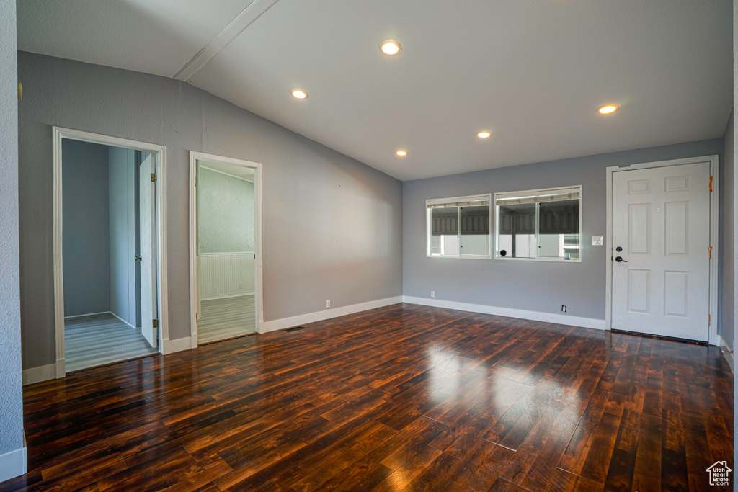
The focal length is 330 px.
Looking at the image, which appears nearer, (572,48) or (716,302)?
(572,48)

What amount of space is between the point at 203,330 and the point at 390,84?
390cm

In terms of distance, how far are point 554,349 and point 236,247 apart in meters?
6.56

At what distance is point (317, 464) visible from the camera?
177cm

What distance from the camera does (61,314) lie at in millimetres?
2975

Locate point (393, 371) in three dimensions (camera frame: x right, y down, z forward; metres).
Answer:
(0.23, 1.18, 3.08)

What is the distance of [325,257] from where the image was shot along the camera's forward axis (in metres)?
5.22

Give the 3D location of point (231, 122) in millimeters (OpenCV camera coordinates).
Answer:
(-1723, -1547, 4121)

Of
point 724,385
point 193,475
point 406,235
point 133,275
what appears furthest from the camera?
point 406,235

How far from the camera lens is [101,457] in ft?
6.03

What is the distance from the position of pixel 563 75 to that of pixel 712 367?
314 centimetres

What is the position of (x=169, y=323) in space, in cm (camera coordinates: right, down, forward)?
(-220, 85, 361)

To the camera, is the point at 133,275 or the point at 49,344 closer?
the point at 49,344

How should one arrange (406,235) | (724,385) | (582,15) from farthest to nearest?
1. (406,235)
2. (724,385)
3. (582,15)

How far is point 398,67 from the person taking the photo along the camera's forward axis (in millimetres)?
2979

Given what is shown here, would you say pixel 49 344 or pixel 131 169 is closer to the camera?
pixel 49 344

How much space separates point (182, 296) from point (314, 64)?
9.36ft

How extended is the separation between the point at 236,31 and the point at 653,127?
441cm

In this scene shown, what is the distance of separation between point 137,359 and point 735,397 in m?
4.43

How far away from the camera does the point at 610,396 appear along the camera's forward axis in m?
2.57

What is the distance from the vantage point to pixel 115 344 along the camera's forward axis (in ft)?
12.8

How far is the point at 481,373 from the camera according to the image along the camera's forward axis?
301 centimetres

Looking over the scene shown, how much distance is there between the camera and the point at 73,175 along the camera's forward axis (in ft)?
17.5
